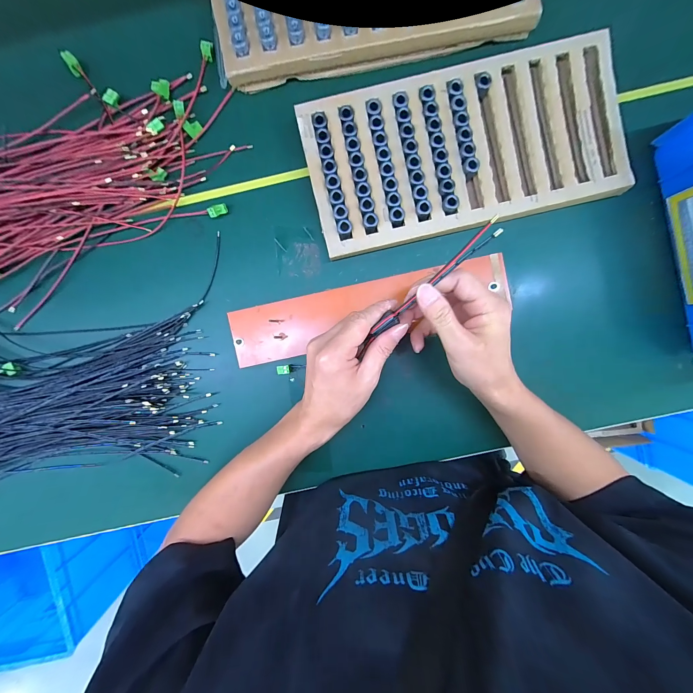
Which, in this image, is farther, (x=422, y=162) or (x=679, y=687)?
(x=422, y=162)

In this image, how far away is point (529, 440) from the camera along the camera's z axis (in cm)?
30.9

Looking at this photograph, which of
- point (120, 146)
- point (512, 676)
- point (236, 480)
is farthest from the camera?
point (120, 146)

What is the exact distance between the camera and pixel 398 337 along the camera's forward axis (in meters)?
0.286

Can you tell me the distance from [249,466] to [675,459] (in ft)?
3.645

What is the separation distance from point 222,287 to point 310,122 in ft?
0.723

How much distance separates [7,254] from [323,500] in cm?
48.4

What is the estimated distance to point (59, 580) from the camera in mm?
701

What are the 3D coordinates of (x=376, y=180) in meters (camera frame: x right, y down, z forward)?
(0.035, -0.192, 0.337)

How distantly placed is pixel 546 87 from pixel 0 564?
64.14 inches

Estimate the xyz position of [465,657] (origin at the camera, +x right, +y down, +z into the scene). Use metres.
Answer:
(0.065, 0.170, 0.160)

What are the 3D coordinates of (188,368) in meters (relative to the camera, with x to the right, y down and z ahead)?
(-0.206, 0.029, 0.378)

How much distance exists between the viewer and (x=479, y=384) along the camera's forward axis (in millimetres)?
284

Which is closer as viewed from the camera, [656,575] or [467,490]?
[656,575]

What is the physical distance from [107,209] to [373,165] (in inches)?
13.01

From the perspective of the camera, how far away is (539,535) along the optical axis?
0.245m

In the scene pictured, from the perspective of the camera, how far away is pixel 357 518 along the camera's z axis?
0.280m

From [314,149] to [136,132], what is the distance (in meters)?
0.218

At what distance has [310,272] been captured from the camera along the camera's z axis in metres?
0.373

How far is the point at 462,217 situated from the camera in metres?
0.342

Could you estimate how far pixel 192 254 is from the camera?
37.3cm

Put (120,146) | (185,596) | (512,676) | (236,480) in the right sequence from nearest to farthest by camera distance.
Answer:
(512,676), (185,596), (236,480), (120,146)
